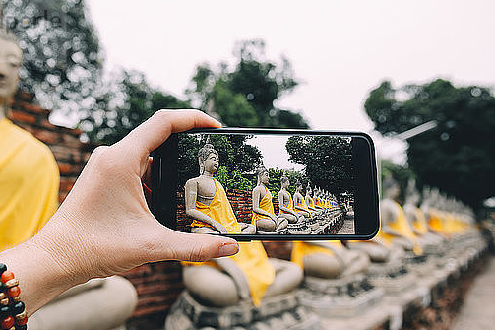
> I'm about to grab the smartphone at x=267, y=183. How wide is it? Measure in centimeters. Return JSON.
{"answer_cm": 8}
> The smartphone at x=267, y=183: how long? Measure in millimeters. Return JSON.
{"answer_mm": 170}
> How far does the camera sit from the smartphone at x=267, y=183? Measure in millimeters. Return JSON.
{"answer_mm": 309}
